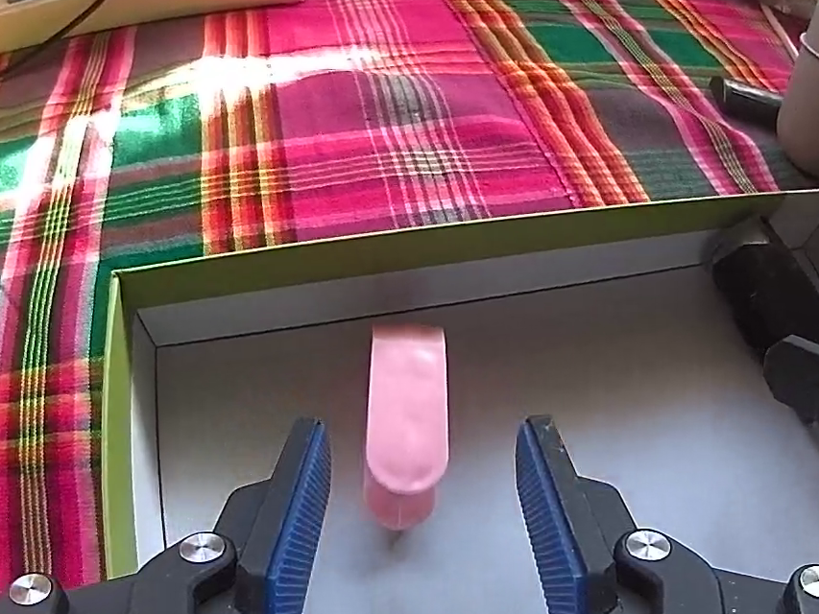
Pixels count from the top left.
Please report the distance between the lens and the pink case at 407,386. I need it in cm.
~13.2cm
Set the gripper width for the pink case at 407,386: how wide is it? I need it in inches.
~0.7in
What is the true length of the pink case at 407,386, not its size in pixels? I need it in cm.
~4.8cm
